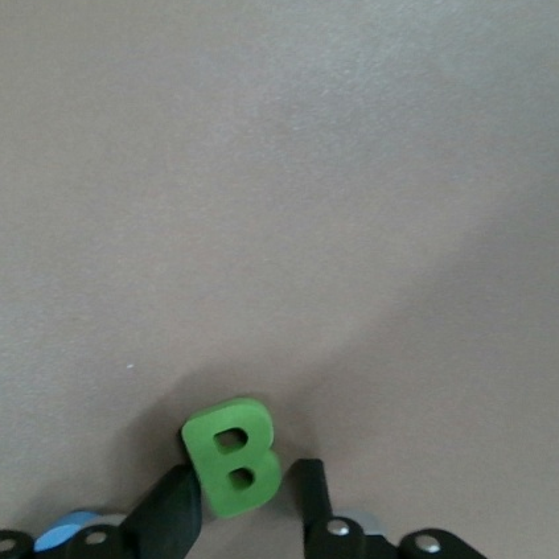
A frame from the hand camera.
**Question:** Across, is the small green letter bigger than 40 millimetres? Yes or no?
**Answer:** no

